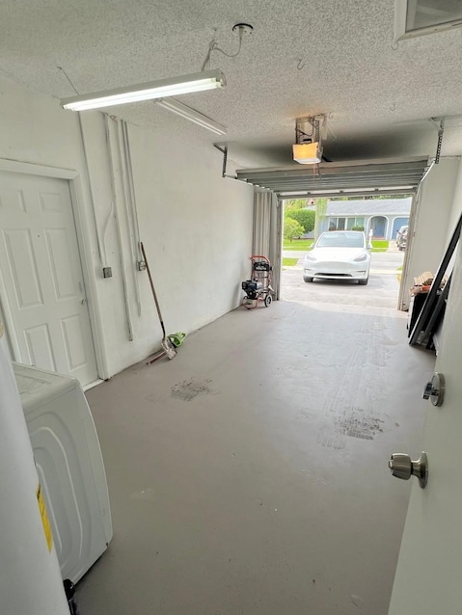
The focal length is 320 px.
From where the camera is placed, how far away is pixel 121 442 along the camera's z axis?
7.78 feet

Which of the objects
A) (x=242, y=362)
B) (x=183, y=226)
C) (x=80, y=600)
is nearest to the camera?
(x=80, y=600)

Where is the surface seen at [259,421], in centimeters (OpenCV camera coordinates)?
(24, 97, 261)

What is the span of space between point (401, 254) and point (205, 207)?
44.4 ft

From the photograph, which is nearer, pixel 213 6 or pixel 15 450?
pixel 15 450

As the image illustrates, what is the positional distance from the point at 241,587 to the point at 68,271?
2766mm

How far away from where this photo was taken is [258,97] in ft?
9.57

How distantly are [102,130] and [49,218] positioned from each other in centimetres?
106

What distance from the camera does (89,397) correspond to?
3043 mm

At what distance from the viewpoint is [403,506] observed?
1746 mm

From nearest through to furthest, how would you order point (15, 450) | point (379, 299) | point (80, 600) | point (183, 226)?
point (15, 450)
point (80, 600)
point (183, 226)
point (379, 299)

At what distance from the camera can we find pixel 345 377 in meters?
3.40

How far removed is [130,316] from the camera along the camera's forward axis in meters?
3.67

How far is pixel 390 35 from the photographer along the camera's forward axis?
1977 mm

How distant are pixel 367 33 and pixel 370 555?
2836 millimetres

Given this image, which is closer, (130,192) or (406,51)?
(406,51)

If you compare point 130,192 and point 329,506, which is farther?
point 130,192

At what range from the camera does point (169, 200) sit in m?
4.25

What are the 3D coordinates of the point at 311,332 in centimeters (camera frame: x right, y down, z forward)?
(124, 41, 489)

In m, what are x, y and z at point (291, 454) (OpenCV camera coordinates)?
(0.44, 1.06, 2.20)

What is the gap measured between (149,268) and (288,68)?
244 cm

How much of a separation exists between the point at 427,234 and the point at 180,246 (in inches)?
163

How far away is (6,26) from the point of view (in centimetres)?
189
